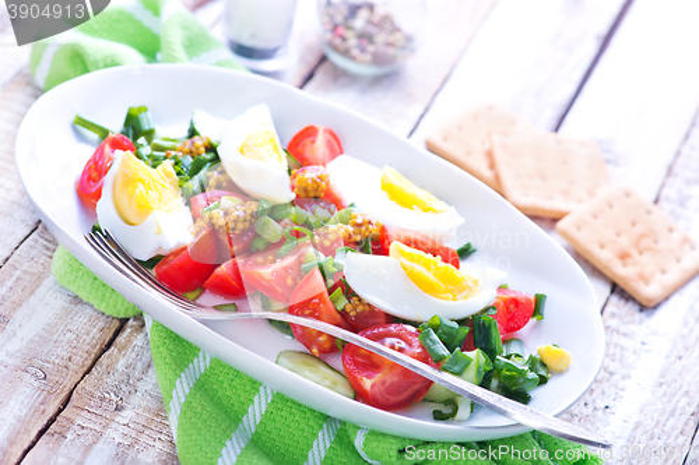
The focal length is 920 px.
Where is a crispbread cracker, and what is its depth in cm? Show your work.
Pixel: (547, 172)
Opposite edges: (494, 161), (608, 182)
Size in the image = sqrt((608 - 494)^2 + (182 - 161)^2) = 116 px
Physical size: about 5.3 cm
Distance from the camera = focal length * physical size / size in the image = 920 * 5.3 / 116 = 42.0 cm
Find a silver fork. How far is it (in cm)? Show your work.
Pixel: (396, 356)
Opposite edges: (85, 235), (610, 444)
Size in the image = sqrt((610 - 85)^2 + (444 - 235)^2) = 565 px
Physical size: about 17.9 cm
Distance from the camera = focal length * physical size / size in the image = 920 * 17.9 / 565 = 29.1 cm
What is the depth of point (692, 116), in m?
0.470
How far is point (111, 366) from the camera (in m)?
0.328
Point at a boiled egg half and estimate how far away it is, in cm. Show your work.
Pixel: (420, 285)
Opposite edges: (344, 271), (494, 296)
Size in the image = sqrt((494 - 344)^2 + (296 - 271)^2) = 152 px
Physical size: about 5.3 cm
Distance from the camera = focal length * physical size / size in the image = 920 * 5.3 / 152 = 32.1 cm
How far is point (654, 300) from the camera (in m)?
0.374
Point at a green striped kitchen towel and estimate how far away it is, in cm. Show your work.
Pixel: (274, 418)
Opposite edges: (60, 284), (597, 464)
Size in the image = sqrt((597 - 60)^2 + (464 - 284)^2) = 566 px
Physical size: about 19.3 cm
Distance from the camera = focal length * physical size / size in the image = 920 * 19.3 / 566 = 31.4 cm
